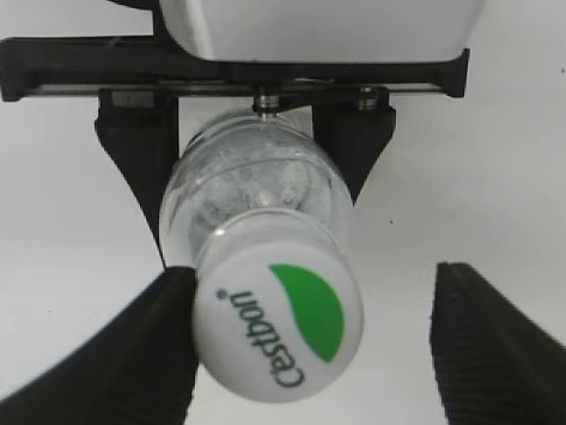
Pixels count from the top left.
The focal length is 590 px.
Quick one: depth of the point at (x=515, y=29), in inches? 10.6 in
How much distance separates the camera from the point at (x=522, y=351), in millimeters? 83 mm
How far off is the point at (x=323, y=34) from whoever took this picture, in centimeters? 12.1 cm
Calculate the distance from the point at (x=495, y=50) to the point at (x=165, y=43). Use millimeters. 165 mm
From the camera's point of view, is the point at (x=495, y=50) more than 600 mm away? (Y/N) N
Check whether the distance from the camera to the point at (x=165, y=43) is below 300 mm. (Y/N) Y
